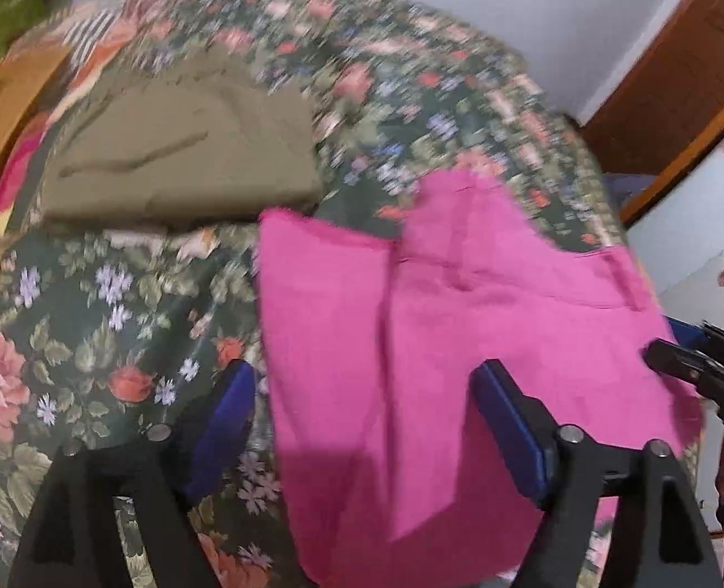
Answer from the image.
Query: Distance of the surface at (x=461, y=447) from the lens? Answer in a sentence.
Result: It's roughly 11.0 cm from the lens.
Query: Distance of the surface at (x=477, y=24) from the lens? Answer in a sentence.
Result: It's roughly 119.4 cm from the lens.
Query: Distance of the surface at (x=238, y=105) from the lens? Answer in a sentence.
Result: It's roughly 23.1 cm from the lens.
Query: Distance of the surface at (x=206, y=543) from the lens? Answer in a sentence.
Result: It's roughly 11.4 cm from the lens.
Query: Distance of the surface at (x=170, y=263) from the lens? Answer in a sentence.
Result: It's roughly 17.9 cm from the lens.
Query: Distance of the surface at (x=363, y=136) from the lens? Answer in a sentence.
Result: It's roughly 27.8 cm from the lens.
Query: Camera distance of the surface at (x=470, y=26)? Answer in a sentence.
Result: Its depth is about 48.3 cm.
